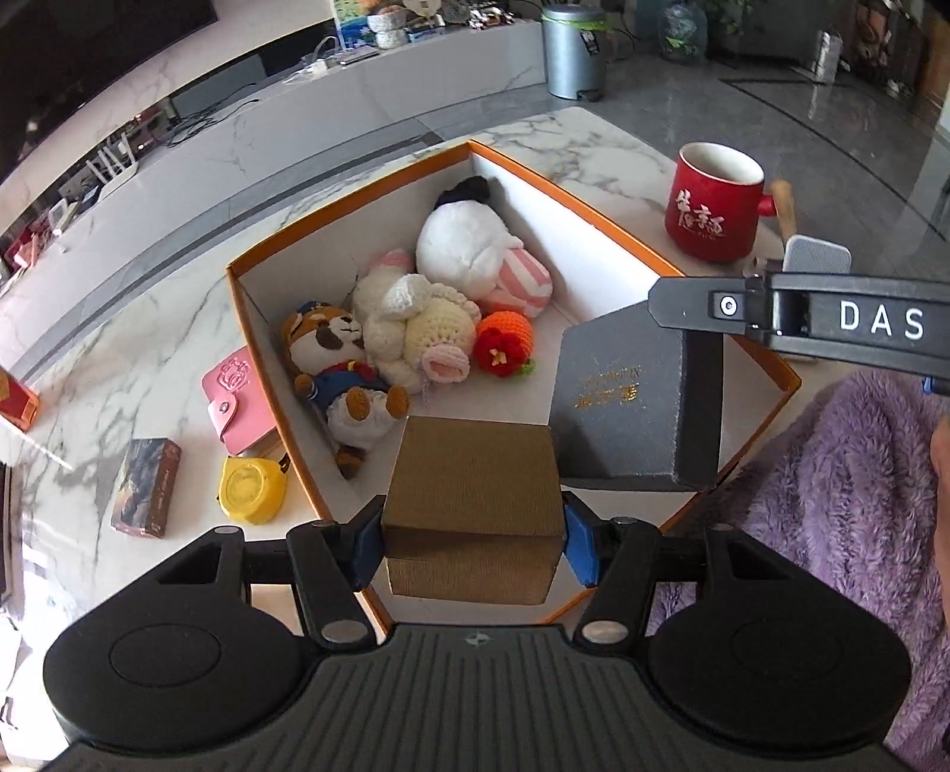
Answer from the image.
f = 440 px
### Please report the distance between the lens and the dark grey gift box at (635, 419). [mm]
About 150 millimeters

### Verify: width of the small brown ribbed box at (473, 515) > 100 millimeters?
No

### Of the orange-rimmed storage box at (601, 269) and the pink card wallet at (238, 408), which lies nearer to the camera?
The orange-rimmed storage box

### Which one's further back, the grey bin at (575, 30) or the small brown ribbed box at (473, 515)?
The grey bin

